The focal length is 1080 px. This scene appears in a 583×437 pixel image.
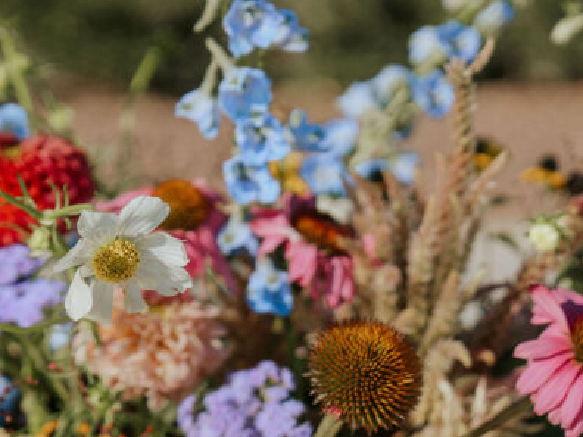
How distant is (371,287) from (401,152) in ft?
0.85

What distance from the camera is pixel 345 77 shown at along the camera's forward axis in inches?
178

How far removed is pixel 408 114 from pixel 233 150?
197 mm

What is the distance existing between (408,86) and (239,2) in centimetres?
25

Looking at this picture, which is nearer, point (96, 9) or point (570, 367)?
point (570, 367)

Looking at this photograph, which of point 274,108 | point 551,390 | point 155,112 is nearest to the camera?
point 551,390

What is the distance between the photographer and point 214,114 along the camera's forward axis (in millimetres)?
796

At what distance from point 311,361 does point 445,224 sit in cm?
13

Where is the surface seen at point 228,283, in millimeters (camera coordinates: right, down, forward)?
(-47, 48, 806)

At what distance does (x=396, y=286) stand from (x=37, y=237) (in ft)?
0.80

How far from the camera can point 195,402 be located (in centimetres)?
77

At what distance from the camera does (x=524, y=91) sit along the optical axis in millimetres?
4853

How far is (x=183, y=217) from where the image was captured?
0.77 m

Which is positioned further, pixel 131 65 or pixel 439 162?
pixel 131 65

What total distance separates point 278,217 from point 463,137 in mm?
158

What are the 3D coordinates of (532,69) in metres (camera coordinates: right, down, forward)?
(1.04, -0.64, 4.68)

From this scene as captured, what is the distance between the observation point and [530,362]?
67cm

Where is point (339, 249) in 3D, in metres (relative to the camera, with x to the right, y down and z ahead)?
(0.04, 0.02, 0.80)

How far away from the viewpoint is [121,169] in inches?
44.2

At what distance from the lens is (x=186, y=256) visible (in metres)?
0.62

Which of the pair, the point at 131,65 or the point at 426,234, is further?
the point at 131,65

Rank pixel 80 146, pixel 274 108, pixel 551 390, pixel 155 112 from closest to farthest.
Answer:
pixel 551 390 → pixel 274 108 → pixel 80 146 → pixel 155 112

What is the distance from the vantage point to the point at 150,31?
474 cm
